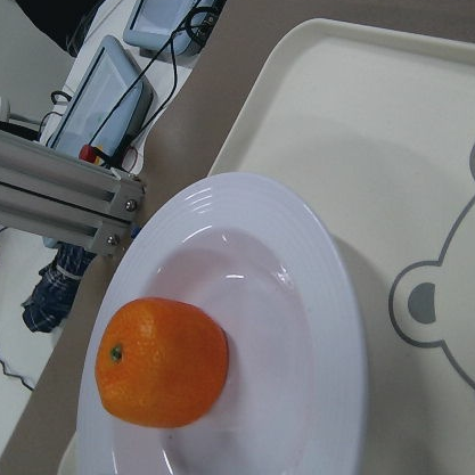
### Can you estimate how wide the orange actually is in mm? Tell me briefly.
Best guess: 73mm.

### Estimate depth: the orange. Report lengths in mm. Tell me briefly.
About 272mm.

